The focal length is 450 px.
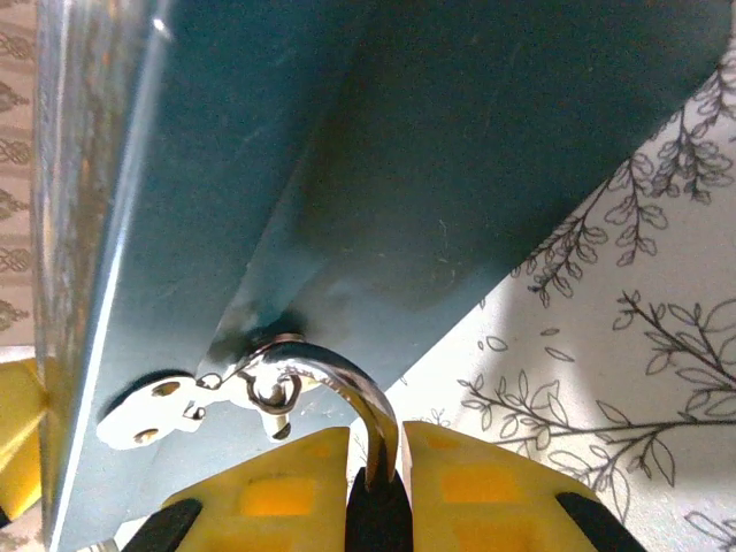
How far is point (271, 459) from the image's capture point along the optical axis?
0.246 ft

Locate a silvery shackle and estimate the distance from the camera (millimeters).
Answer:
[351,385], 76 millimeters

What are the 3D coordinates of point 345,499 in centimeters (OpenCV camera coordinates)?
(-0.4, 3.4, 6.7)

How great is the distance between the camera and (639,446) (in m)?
0.074

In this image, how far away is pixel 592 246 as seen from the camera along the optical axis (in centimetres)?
8.0

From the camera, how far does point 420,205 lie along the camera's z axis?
0.210 feet

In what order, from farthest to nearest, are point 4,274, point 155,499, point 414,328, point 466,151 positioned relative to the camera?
point 4,274, point 155,499, point 414,328, point 466,151

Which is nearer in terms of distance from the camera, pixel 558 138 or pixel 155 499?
pixel 558 138

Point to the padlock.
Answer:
(377, 506)

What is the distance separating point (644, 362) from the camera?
7.3 centimetres

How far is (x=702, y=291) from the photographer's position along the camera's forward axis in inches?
2.64

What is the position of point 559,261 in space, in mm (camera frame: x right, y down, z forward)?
(36, -3, 85)

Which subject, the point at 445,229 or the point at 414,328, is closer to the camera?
the point at 445,229

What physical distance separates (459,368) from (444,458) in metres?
0.032

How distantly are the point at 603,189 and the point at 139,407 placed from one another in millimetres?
87

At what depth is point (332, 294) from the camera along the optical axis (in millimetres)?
75

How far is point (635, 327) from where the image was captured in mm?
74

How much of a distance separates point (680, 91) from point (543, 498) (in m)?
0.063

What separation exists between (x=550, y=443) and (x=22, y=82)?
2.516 feet
